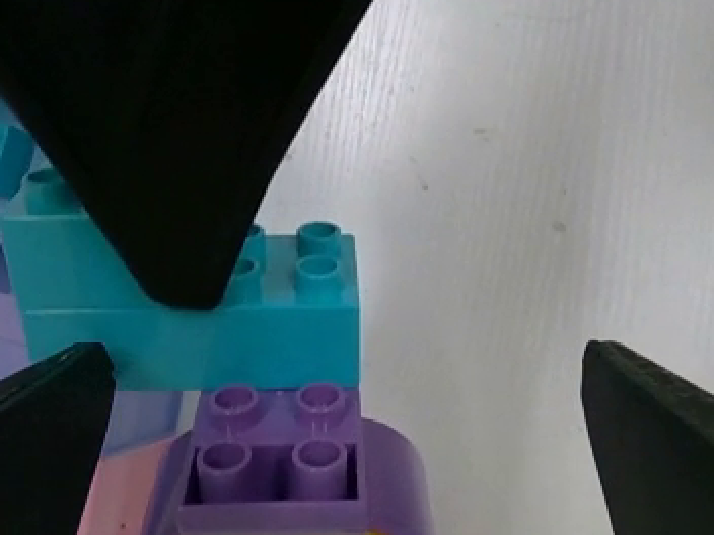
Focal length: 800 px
Q1. What's the camera-distance offset of point x=258, y=483 beyond point x=694, y=493, in m?
A1. 0.042 metres

Q2. camera to point x=497, y=501 distance pls
[m]
A2. 0.332 metres

Q3. Say which is more distant from the camera: point x=104, y=21 or point x=528, y=104.
A3. point x=528, y=104

Q4. nearer the camera? point x=536, y=353 or point x=53, y=444
A4. point x=53, y=444

